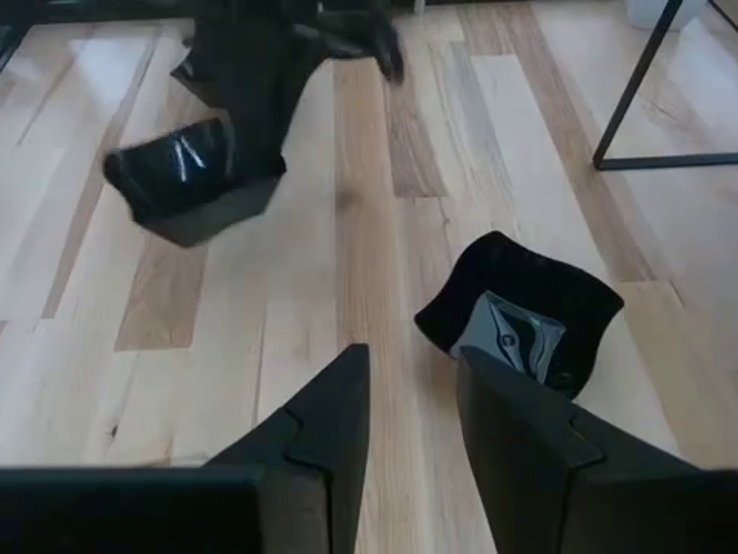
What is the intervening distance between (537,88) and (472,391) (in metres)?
0.419

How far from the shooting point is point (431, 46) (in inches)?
19.12

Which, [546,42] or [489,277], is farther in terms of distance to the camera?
[546,42]

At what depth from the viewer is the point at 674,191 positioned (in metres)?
0.365

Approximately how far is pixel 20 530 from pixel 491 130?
41.7 cm

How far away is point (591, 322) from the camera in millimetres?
274

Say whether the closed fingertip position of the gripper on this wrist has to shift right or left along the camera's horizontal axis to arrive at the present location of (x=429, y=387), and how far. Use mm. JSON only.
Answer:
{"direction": "right", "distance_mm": 25}

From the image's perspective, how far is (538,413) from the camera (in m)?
0.073

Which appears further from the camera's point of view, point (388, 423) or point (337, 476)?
point (388, 423)

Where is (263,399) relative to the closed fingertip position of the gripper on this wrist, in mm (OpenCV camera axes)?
(-67, 49, 166)

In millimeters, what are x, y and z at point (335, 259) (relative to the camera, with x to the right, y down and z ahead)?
(-22, -12, 333)

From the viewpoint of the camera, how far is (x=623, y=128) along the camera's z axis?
0.409 meters

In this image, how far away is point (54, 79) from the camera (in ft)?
1.528

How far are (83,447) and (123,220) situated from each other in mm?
163

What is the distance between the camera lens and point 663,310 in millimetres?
305

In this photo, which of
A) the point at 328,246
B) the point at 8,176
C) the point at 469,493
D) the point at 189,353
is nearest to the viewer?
the point at 469,493

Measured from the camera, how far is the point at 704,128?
1.334ft

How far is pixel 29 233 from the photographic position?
1.149ft

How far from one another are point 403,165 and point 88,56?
349 millimetres

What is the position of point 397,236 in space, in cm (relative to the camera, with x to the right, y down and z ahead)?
(1.9, -2.8, 34.4)

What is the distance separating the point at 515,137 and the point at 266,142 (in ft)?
0.710

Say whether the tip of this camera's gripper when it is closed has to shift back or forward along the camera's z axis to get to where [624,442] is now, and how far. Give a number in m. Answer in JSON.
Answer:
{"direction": "back", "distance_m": 0.045}

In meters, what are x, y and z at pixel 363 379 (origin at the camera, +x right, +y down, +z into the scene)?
(-0.001, 0.018, 0.088)

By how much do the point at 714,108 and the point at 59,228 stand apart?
528mm

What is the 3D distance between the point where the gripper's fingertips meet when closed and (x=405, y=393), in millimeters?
174

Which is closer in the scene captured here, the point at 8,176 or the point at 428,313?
the point at 428,313

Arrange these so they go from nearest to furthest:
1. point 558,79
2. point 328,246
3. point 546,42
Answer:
point 328,246 → point 558,79 → point 546,42
